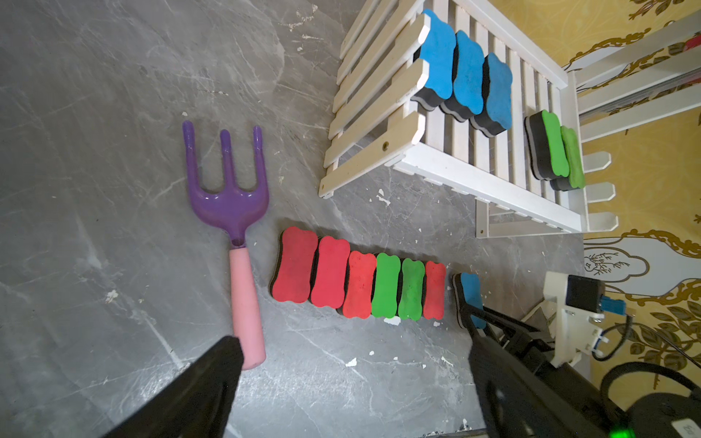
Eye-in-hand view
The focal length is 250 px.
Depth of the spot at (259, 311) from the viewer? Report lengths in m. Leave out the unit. 0.238
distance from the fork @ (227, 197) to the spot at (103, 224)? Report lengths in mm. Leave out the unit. 96
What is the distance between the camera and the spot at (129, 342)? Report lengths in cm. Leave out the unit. 20.1
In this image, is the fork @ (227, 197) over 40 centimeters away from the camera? no
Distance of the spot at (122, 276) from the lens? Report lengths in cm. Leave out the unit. 20.5
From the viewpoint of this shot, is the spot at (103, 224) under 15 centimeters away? no
